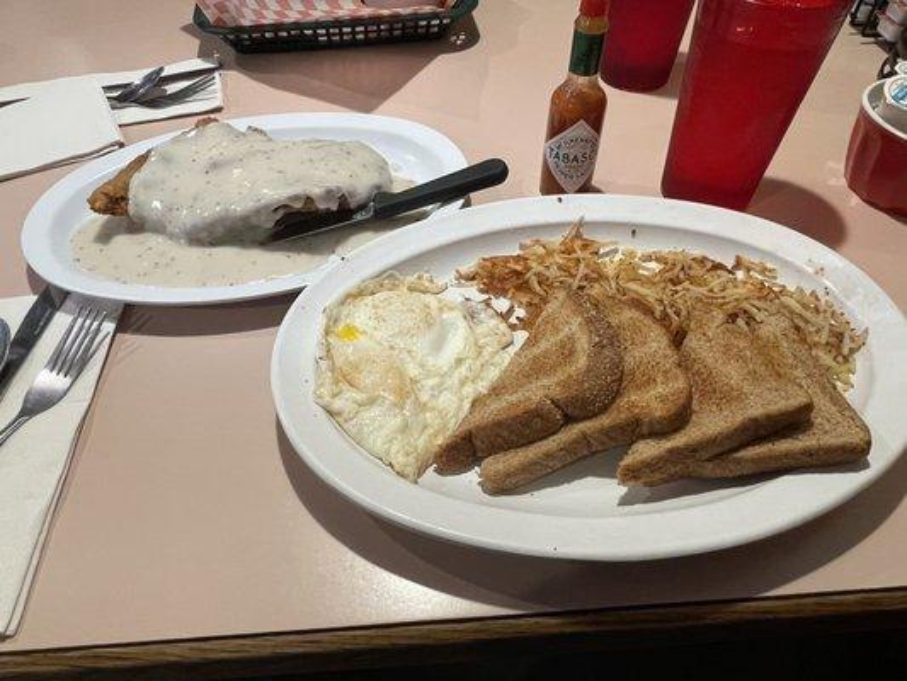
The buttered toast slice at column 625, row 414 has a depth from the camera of 40.9 centimeters.
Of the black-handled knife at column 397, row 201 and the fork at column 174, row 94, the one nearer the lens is the black-handled knife.
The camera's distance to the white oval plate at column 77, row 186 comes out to 56.5 centimeters.
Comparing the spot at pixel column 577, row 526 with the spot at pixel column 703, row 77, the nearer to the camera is the spot at pixel column 577, row 526.
